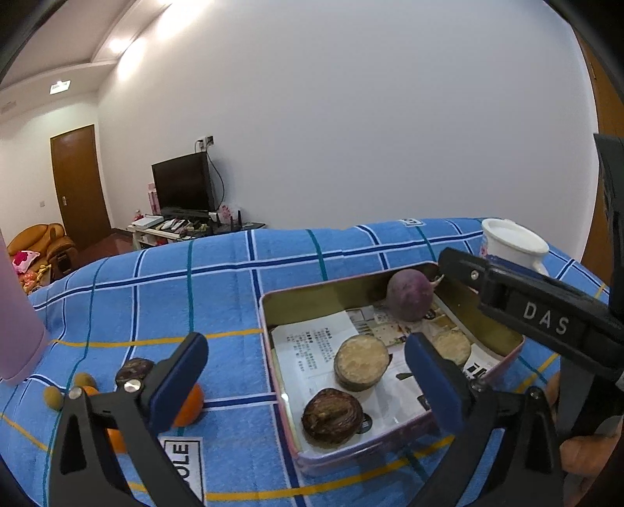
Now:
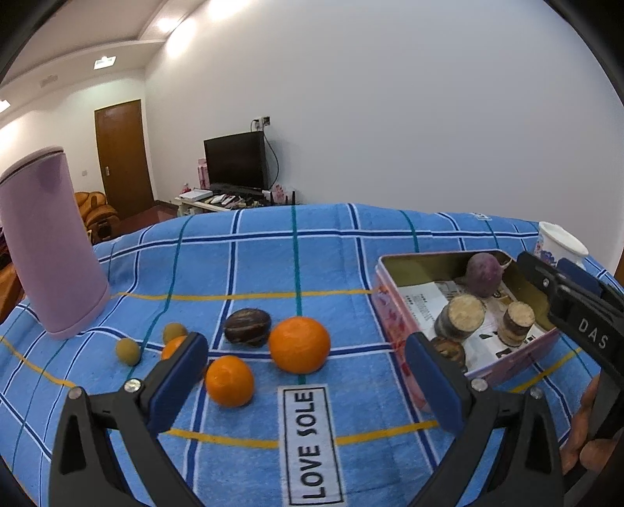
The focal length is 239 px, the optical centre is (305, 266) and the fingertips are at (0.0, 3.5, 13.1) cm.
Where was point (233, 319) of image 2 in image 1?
[122, 370]
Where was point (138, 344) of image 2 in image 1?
[61, 391]
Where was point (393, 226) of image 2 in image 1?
[295, 251]
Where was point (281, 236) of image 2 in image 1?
[176, 276]
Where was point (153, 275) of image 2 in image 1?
[76, 322]
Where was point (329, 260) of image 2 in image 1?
[223, 298]
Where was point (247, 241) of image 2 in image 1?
[147, 284]
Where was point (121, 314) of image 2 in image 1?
[51, 361]
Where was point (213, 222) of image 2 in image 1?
[121, 265]
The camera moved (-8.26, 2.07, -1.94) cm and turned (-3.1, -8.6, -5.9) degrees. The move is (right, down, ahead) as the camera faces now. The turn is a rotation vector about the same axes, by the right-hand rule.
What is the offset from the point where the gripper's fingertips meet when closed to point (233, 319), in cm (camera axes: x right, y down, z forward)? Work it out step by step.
In image 1: (122, 370)
Lens distortion: too large to triangulate
Depth by eye ≈ 19.3 cm
Right of the camera ≈ -6.2 cm
Down from the camera ≈ 4.5 cm
Offset = (right, down, depth) - fingertips = (-6.2, 4.5, 19.3) - (0.0, 3.5, 13.1) = (-6.2, 1.0, 6.2) cm
If I closed now, would that point be between the fingertips? no
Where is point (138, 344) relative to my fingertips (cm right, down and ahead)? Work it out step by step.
In image 1: (61, 391)
Lens distortion: too large to triangulate
Depth by eye ≈ 18.5 cm
Right of the camera ≈ -16.6 cm
Down from the camera ≈ 7.7 cm
Offset = (right, down, depth) - fingertips = (-16.6, 7.7, 18.5) - (0.0, 3.5, 13.1) = (-16.6, 4.2, 5.4) cm
If I closed now, would that point be between the fingertips? no
